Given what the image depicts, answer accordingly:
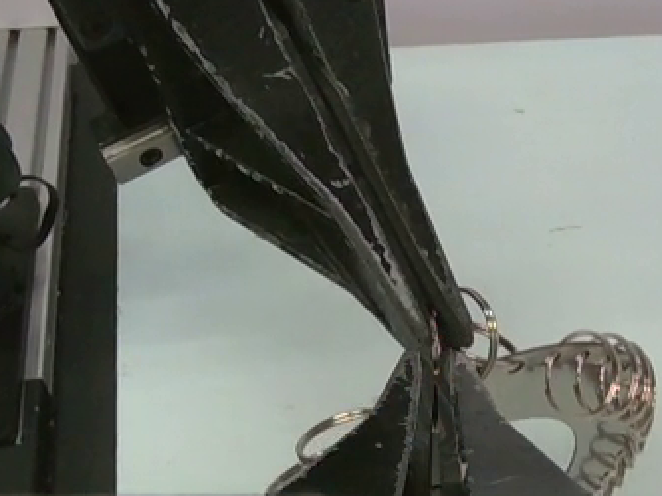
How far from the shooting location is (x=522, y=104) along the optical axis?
25.98 inches

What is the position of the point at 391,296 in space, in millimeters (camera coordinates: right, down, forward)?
(14, 11, 171)

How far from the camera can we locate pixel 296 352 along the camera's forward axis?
1.599 ft

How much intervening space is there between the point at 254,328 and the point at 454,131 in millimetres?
247

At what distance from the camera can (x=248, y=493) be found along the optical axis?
16.71 inches

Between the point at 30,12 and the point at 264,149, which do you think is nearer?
the point at 264,149

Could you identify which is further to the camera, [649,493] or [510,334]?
[510,334]

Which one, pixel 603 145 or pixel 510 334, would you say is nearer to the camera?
pixel 510 334

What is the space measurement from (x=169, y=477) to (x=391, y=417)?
0.354 meters

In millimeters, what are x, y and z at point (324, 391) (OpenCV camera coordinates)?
(-3, 86, 467)

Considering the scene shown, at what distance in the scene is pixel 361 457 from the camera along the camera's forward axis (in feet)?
0.303

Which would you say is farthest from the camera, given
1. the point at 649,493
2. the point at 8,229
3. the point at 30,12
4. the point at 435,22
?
the point at 435,22

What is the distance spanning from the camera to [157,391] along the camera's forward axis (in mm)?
470

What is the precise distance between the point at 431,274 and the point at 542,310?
361mm

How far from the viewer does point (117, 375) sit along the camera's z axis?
47.8cm

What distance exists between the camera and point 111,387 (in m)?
0.474

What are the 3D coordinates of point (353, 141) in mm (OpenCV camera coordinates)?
(5, -22, 164)

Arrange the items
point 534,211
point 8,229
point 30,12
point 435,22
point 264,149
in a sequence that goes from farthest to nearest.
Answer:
point 435,22
point 30,12
point 534,211
point 8,229
point 264,149

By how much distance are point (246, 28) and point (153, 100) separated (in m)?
0.063

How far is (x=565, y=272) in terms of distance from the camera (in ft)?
1.747

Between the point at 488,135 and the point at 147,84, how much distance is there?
466 mm

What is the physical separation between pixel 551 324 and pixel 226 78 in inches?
15.54

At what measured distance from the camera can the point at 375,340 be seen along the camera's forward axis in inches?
19.39
